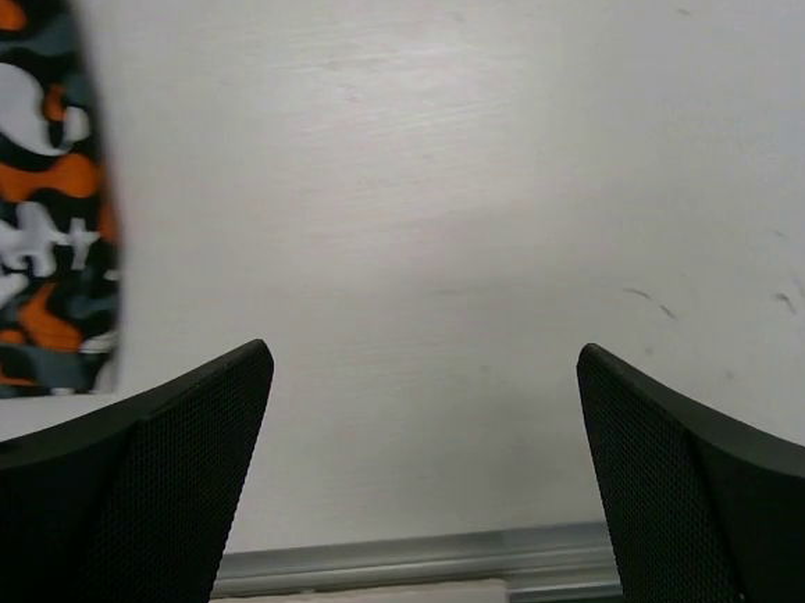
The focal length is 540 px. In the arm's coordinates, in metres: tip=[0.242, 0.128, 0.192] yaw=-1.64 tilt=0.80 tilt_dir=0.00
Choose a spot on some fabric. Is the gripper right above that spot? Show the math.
Fabric: at (57, 214)
Going straight down, the gripper lands at: (460, 294)
Error right in the image ≈ -0.234 m
Error up in the image ≈ 0.047 m
Image right, in the arm's axes = (cos(yaw), sin(yaw)) = (cos(-1.64), sin(-1.64)) = (-0.069, -0.998)
Image up, in the arm's axes = (-sin(yaw), cos(yaw)) = (0.998, -0.069)
Move = error right · image right + error up · image up = -0.234 · (-0.069, -0.998) + 0.047 · (0.998, -0.069) = (0.063, 0.230) m
Target = tip + move = (0.242, 0.128) + (0.063, 0.230) = (0.305, 0.358) m
Length of the move = √(0.063² + 0.230²) = 0.238 m
Lined up (within 0.02 m)? 0.238 ≥ 0.02, so no
